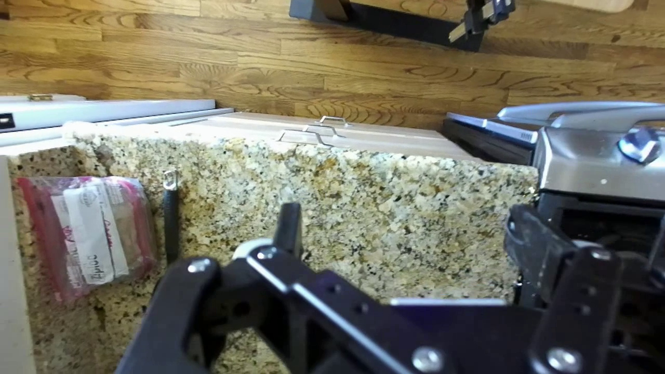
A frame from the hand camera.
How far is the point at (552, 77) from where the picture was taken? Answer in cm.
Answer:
Approx. 139.3 centimeters.
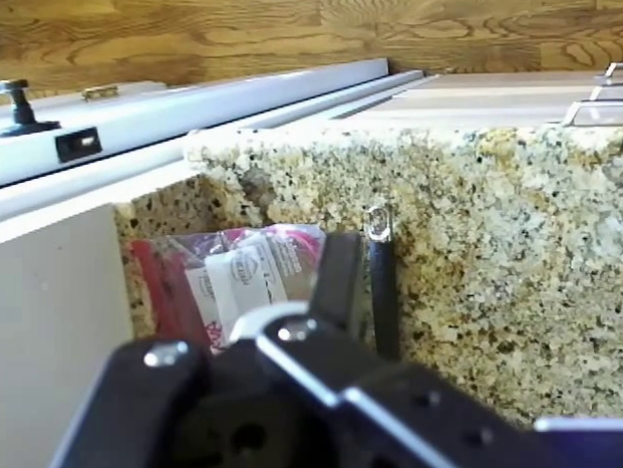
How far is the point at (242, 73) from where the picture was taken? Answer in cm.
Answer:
Approx. 168.7 centimeters.
